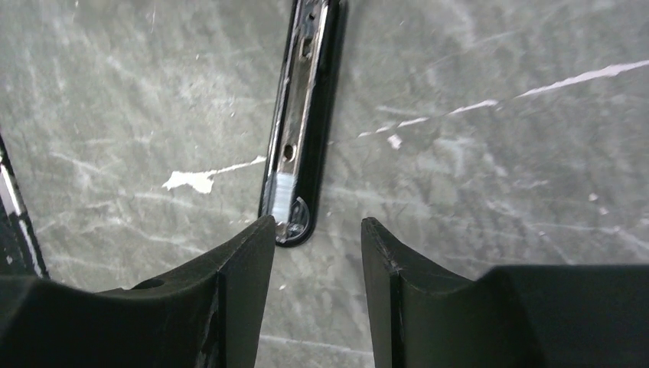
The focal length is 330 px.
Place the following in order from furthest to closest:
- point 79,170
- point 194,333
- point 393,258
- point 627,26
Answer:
point 79,170 > point 627,26 > point 393,258 > point 194,333

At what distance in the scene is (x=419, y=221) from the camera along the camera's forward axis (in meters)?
0.206

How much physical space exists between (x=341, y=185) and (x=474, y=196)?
8.1 cm

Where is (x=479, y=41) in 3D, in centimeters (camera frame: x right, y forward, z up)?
(8.6, 19.1, 8.2)

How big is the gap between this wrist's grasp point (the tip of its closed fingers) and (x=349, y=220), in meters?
0.064

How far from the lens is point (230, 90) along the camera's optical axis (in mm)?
207

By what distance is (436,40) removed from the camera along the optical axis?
19.3 centimetres

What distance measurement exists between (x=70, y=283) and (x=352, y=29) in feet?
0.846

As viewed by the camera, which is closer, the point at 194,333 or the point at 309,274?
the point at 194,333

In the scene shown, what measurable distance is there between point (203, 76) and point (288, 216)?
4.13 inches

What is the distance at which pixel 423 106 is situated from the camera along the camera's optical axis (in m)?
0.198

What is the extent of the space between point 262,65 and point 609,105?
20.5 cm

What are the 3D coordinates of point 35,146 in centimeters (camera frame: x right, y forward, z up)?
(-20.0, 22.3, 2.4)

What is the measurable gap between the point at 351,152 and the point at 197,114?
101 mm

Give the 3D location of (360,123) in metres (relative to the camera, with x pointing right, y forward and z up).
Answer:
(0.018, 0.202, 0.036)

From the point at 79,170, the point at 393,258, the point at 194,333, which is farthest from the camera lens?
the point at 79,170

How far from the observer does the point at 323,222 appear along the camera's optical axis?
0.694 feet

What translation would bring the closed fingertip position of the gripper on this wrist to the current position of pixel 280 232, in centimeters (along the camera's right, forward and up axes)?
(-2.3, 4.0, -1.0)

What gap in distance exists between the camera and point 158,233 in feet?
0.729

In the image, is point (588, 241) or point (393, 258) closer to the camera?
point (393, 258)

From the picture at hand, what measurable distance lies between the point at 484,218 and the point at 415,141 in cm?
6.3

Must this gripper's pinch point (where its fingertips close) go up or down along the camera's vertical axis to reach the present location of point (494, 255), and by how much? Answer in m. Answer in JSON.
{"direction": "down", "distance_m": 0.027}

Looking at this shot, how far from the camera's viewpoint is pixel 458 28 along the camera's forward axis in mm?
191

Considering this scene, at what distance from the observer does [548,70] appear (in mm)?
190

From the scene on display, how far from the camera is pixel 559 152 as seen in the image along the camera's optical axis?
194 mm

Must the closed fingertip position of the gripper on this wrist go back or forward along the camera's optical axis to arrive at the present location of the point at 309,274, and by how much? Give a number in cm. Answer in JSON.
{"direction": "forward", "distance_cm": 6.7}
